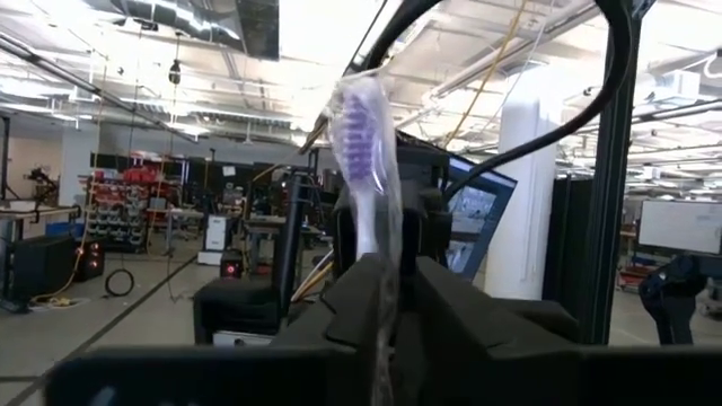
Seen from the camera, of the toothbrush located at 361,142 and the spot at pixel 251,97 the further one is the spot at pixel 251,97.
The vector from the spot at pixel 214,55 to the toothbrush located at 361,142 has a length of 4.76 m.
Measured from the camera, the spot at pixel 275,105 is 4.97 m away.
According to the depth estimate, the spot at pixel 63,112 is 4.51 m from the camera.
